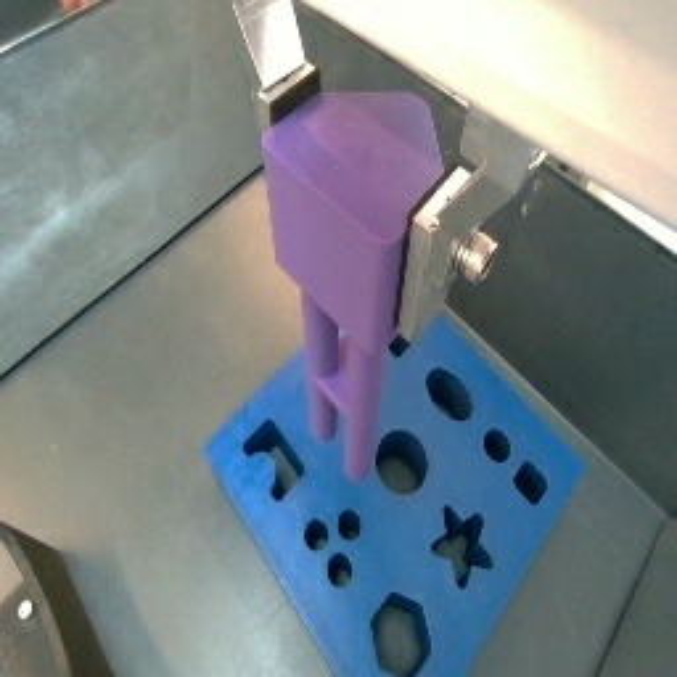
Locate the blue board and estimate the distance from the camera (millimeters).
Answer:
[316, 625], 295 millimeters

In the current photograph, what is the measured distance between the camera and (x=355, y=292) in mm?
130

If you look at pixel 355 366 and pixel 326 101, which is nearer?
pixel 326 101

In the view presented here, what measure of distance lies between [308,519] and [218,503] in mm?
103

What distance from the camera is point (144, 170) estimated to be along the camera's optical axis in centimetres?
49.9

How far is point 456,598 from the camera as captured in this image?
30.0cm

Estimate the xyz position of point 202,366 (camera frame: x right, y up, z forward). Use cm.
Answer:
(-13.8, -2.3, 44.2)

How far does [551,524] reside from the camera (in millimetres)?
321

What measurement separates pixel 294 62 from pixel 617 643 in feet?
1.286

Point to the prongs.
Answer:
(331,413)

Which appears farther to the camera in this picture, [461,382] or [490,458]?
[461,382]

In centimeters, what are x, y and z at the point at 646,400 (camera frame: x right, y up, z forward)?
(26.2, -3.9, 33.9)

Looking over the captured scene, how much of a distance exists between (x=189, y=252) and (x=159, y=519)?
0.244m

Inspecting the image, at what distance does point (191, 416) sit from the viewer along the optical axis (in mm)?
418

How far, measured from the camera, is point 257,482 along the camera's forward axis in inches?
13.32

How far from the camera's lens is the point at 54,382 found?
0.437 meters

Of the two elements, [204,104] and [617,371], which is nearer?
[617,371]

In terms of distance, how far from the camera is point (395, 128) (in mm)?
132

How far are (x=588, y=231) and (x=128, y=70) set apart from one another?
0.500m
